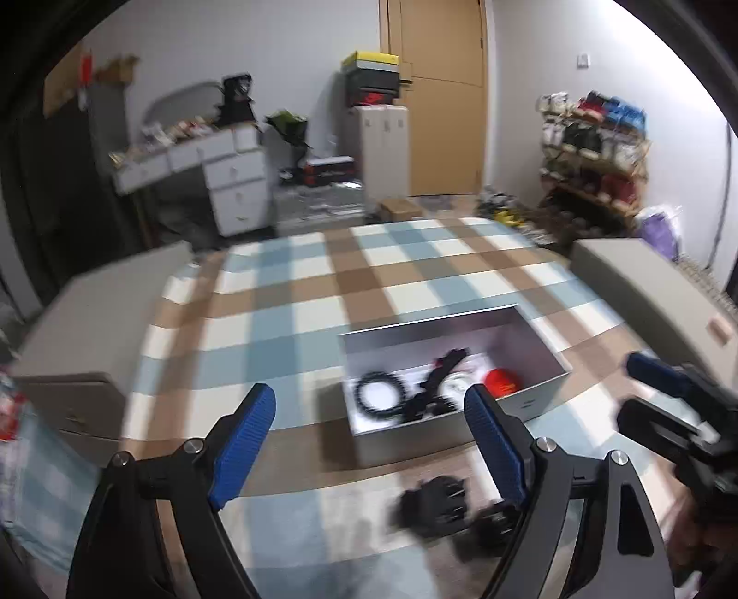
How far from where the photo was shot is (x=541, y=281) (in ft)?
1.350

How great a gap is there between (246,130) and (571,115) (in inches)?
69.44

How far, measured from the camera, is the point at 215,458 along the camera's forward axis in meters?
0.065

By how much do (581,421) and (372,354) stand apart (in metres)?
0.230

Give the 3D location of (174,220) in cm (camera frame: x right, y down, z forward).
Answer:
(-125.4, -60.6, 143.9)

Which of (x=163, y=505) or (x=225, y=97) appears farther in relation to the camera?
(x=225, y=97)

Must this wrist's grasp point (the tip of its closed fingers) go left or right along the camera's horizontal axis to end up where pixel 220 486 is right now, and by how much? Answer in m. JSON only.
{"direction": "left", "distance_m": 0.041}

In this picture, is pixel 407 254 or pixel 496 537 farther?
pixel 407 254

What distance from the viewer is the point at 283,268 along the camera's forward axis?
18.18 inches

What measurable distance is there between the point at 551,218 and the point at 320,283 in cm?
160.2

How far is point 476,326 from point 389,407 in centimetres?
11.6

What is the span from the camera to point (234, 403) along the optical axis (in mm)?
255

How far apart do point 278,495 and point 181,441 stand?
11.8 cm

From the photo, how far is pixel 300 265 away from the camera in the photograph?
0.466 meters

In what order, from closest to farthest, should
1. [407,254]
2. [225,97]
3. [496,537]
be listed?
[496,537], [407,254], [225,97]

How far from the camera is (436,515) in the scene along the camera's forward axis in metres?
0.150

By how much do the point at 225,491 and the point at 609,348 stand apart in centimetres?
43.3

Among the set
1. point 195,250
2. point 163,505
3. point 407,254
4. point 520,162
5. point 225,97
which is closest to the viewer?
point 163,505

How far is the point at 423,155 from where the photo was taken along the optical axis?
1.972 metres

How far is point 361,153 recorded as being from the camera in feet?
4.633

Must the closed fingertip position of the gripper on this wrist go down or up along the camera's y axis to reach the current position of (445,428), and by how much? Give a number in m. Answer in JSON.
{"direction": "down", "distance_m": 0.045}

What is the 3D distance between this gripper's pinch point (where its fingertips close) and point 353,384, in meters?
0.140

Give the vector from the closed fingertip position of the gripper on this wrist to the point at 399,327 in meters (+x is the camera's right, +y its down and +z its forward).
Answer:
(0.026, -0.024, 0.116)

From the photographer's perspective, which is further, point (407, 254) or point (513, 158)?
point (513, 158)

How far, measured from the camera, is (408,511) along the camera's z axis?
6.77 inches

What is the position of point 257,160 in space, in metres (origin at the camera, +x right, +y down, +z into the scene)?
(-0.613, -0.847, 1.303)

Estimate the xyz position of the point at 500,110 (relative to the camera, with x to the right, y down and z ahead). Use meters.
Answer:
(1.087, -1.702, 1.723)
